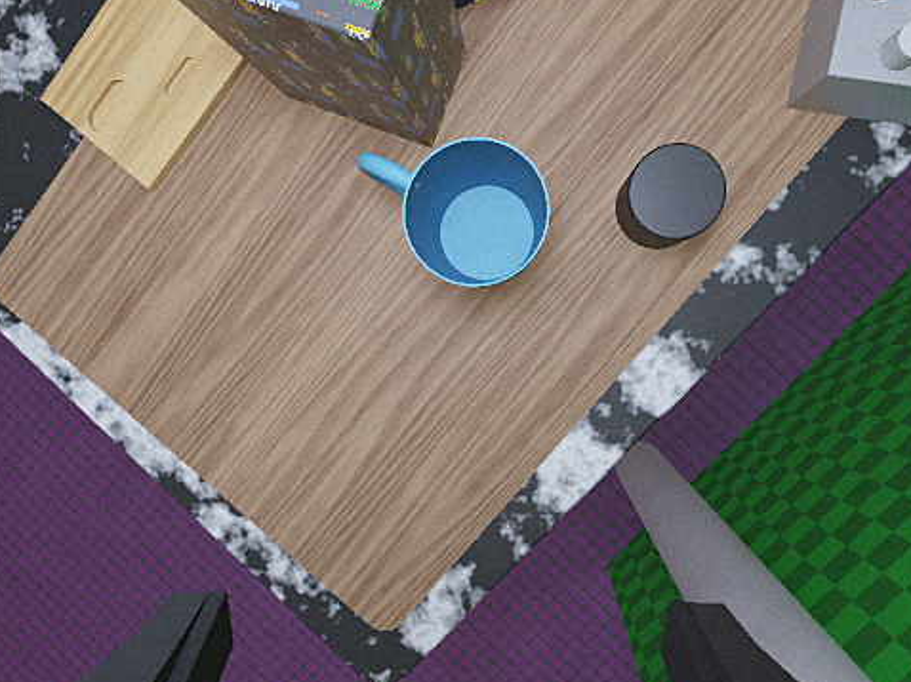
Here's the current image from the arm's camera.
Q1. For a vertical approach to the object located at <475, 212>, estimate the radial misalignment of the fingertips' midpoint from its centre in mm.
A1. 87

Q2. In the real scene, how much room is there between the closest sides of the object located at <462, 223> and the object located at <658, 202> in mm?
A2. 43

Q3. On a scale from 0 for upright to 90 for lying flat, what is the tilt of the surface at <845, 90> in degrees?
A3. 0

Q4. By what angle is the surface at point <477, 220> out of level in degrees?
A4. 0

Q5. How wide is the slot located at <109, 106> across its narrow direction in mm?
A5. 18

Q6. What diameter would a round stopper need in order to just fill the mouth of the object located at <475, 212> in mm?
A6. 69

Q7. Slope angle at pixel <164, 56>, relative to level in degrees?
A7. 0

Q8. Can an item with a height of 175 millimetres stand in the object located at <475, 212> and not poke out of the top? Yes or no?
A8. no

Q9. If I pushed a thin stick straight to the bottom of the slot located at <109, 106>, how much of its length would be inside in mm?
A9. 4

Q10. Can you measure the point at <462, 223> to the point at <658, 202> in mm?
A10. 118

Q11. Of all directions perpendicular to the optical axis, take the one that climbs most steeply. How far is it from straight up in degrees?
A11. 83

